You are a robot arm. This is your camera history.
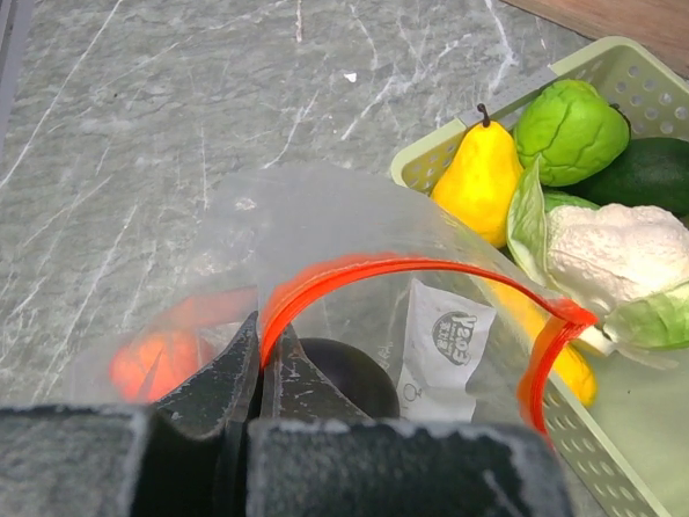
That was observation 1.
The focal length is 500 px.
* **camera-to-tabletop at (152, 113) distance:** 44.2 cm
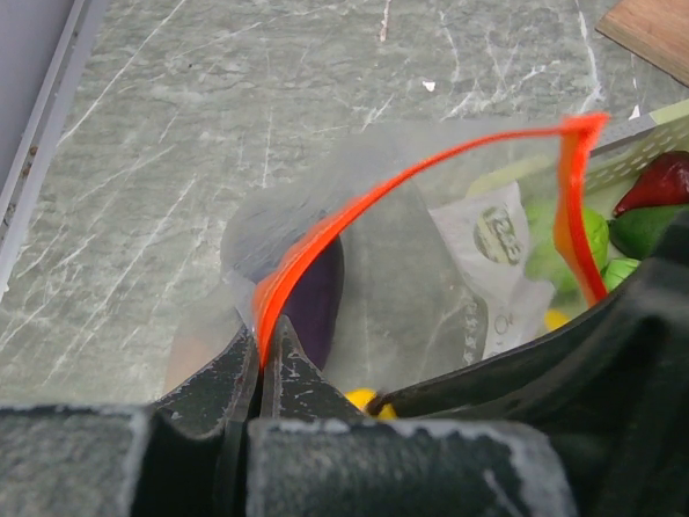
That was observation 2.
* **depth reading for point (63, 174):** 40.7 cm
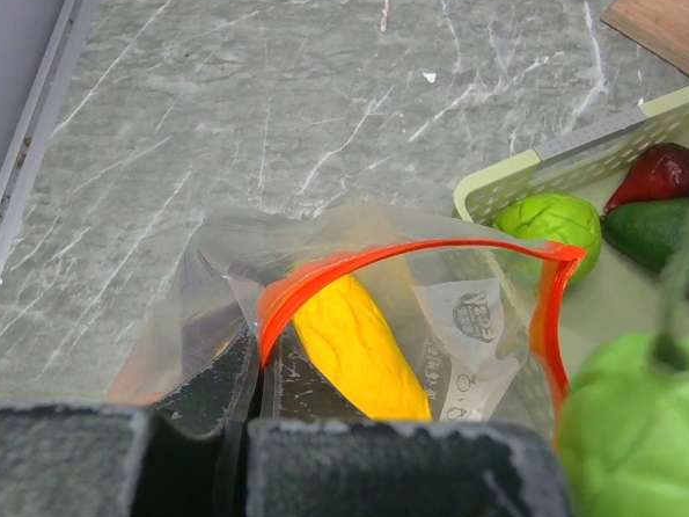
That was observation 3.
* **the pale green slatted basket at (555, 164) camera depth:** 34.2 cm
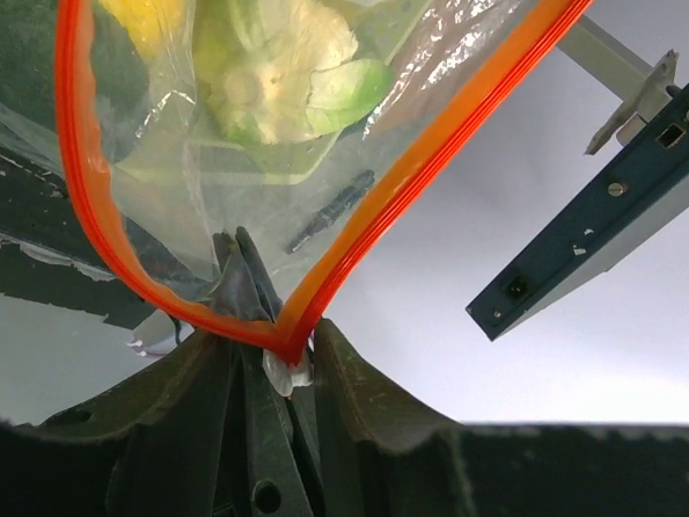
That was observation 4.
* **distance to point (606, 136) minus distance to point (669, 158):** 13.6 cm
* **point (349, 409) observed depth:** 7.9 cm
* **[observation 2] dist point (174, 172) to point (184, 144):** 2.9 cm
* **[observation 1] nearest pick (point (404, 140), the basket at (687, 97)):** the basket at (687, 97)
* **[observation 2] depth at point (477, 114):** 45.0 cm
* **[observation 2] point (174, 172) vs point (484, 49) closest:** point (174, 172)
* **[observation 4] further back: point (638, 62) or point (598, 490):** point (638, 62)
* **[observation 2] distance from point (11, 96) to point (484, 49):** 44.4 cm
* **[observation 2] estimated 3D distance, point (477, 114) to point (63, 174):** 36.3 cm
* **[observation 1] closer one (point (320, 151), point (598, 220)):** point (598, 220)
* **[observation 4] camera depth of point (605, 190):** 40.6 cm
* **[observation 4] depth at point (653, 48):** 83.2 cm
